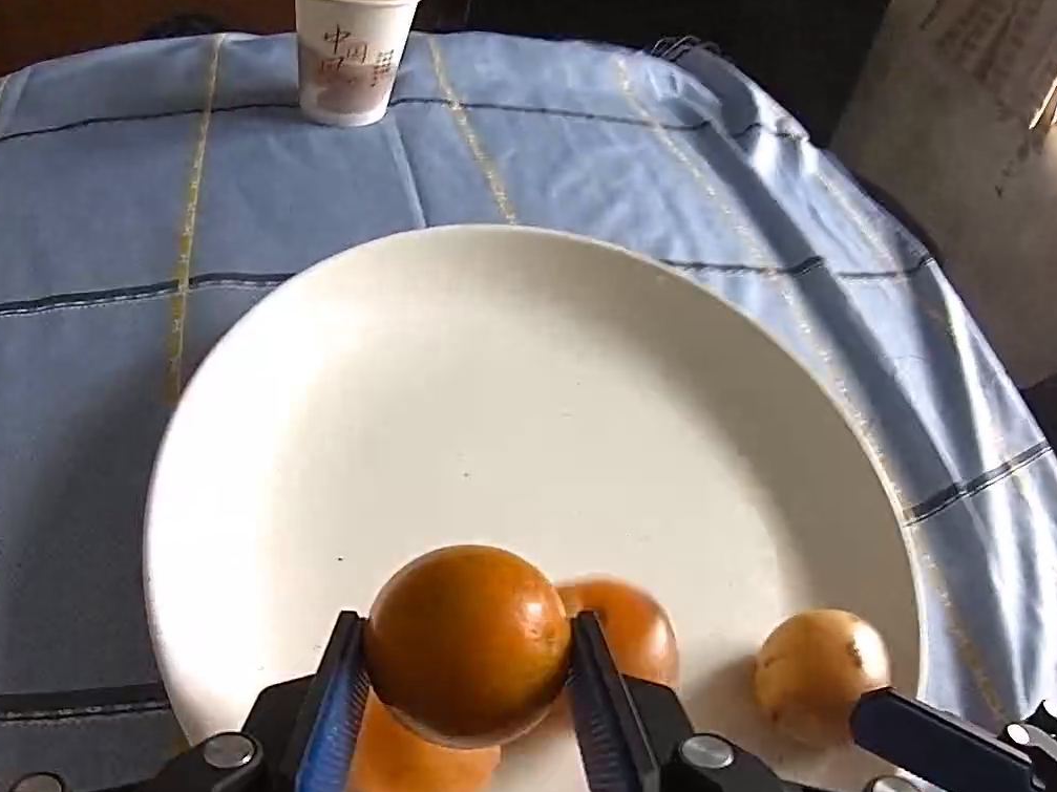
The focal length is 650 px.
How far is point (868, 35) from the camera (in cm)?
100.6
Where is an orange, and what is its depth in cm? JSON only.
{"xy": [465, 635], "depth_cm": 10.2}
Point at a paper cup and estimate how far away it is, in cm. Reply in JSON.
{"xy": [349, 15], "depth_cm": 26.8}
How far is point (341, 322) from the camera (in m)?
0.21
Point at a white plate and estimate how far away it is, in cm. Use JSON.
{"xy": [553, 399], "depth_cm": 23.9}
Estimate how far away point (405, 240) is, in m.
0.23
